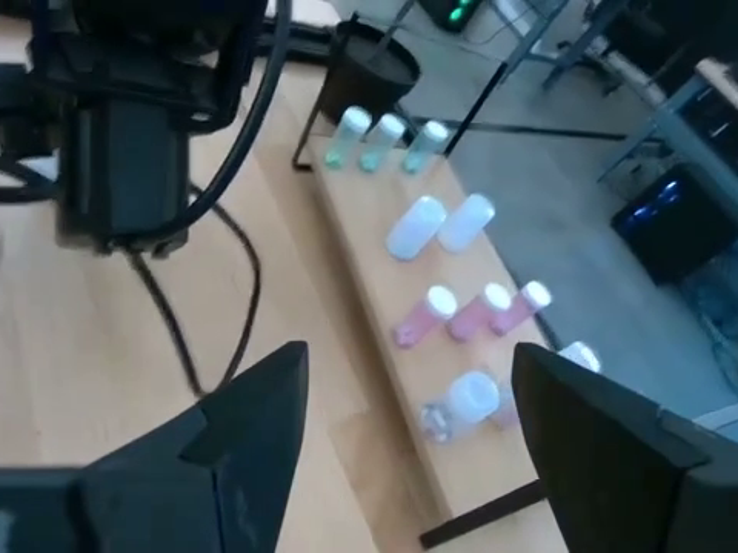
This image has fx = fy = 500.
Pixel (680,263) lies at roughly 2693 mm from the camera.
The estimated depth of pixel (6,132) from the camera is 283 mm.
Looking at pixel (51,335) and pixel (382,88), the camera sits closer to pixel (51,335).
Comparing pixel (9,406) with pixel (202,406), the nearer to the camera is pixel (202,406).
distance from pixel (25,354) to pixel (51,335) is roughly 20 mm
Pixel (25,354) is at a depth of 333 mm.
The estimated distance from pixel (202,406) to pixel (9,406) is 318 mm.
